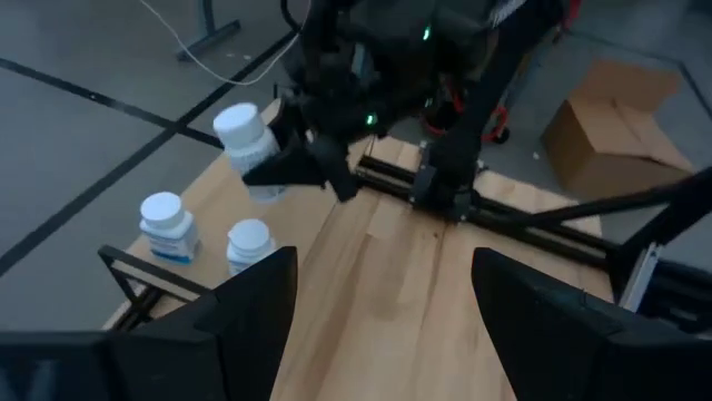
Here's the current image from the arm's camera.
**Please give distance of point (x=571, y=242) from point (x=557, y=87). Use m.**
2.99 meters

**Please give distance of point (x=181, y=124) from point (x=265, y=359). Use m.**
2.38 meters

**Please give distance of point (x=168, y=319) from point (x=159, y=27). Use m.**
3.52 meters

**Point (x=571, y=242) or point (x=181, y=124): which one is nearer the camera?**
Point (x=571, y=242)

